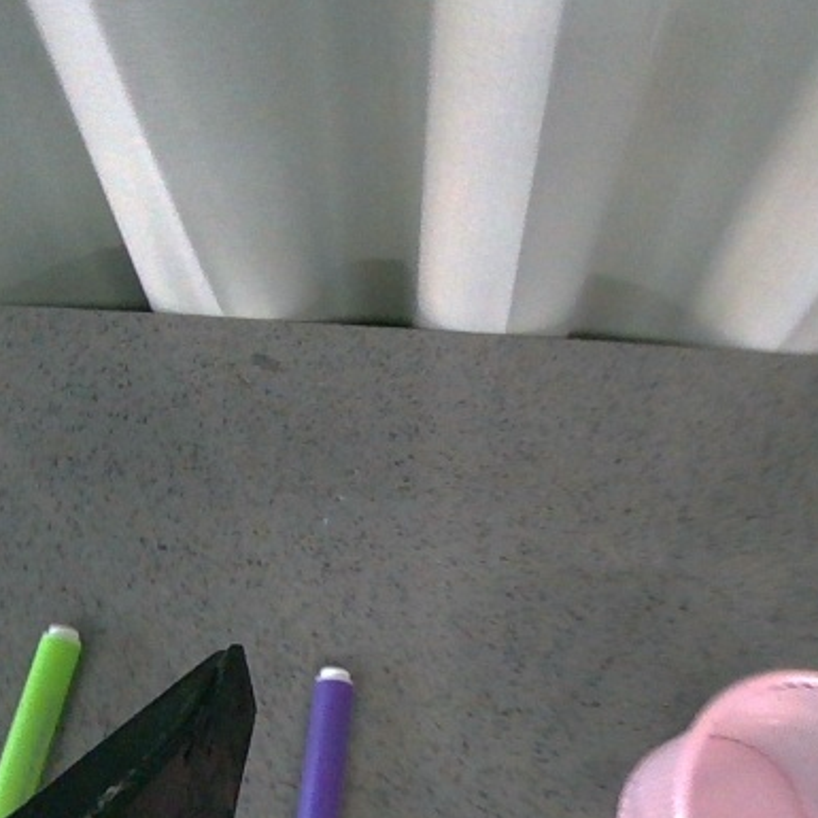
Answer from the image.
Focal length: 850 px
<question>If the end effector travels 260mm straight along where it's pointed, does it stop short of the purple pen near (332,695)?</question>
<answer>no</answer>
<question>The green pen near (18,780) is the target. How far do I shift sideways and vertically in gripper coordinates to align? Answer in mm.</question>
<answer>left: 190mm; down: 179mm</answer>
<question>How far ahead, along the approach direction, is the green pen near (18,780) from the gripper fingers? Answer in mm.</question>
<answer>141mm</answer>
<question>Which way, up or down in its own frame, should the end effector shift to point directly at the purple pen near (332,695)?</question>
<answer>down</answer>
